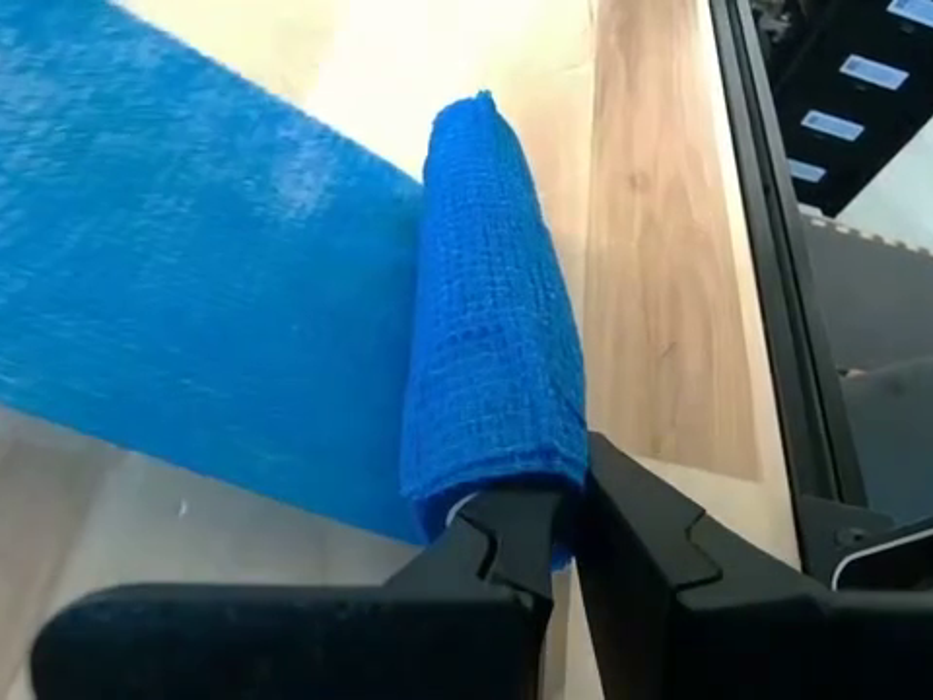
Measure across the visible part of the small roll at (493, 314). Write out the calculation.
Physical span: about 2.9 cm
Edges: (414, 319), (571, 310)
Apparent span = sqrt((571 - 414)^2 + (319 - 310)^2) = 157 px
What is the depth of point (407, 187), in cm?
16.6
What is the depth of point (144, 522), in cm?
11.0
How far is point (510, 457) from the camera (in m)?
0.09
